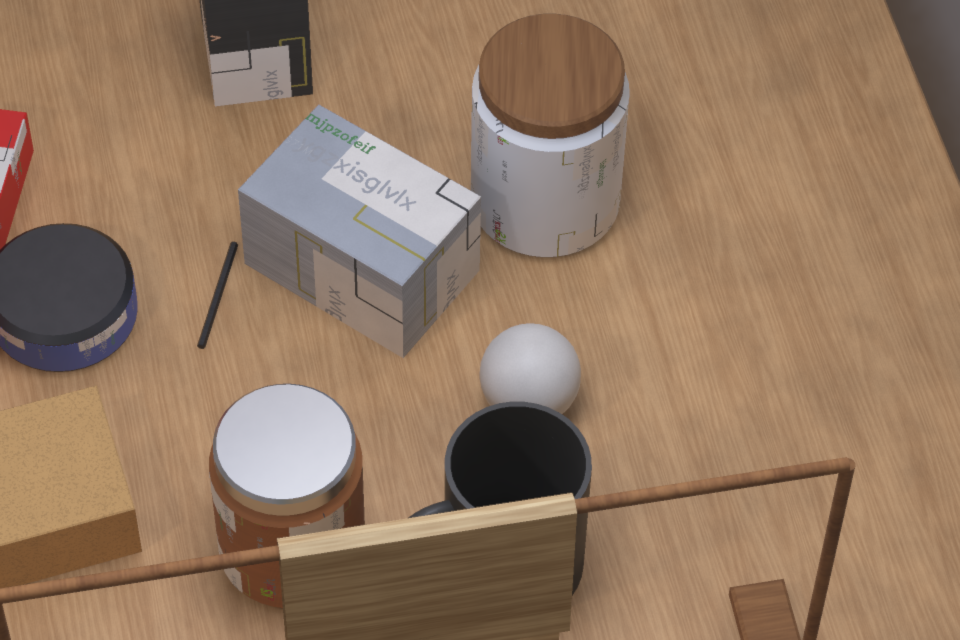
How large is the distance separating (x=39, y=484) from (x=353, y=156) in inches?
10.32

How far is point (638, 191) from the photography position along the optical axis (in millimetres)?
1740

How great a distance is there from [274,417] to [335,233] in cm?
15.3

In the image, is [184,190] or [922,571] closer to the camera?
[922,571]

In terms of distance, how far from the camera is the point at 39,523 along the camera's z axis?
1.551 meters

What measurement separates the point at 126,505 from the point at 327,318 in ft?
0.624

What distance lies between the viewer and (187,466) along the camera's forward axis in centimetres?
162.7

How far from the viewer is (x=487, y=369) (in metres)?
1.616

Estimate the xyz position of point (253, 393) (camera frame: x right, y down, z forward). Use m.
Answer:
(-0.118, 0.038, 1.523)

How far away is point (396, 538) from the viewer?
4.263 feet

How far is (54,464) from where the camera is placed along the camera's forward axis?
1572 millimetres

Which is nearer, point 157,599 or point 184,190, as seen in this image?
point 157,599

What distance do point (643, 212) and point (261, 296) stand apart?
232 mm

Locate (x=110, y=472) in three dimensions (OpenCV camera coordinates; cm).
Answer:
(-19.8, 8.2, 157.0)

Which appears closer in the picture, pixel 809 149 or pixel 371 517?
pixel 371 517

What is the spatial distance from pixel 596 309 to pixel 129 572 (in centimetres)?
47.4

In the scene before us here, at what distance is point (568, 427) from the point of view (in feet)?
5.008

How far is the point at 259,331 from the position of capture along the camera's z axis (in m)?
1.679

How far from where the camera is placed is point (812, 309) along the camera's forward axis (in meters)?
1.693

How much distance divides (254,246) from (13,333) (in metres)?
0.148

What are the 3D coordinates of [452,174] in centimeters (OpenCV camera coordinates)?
(-1.6, -8.7, 174.6)
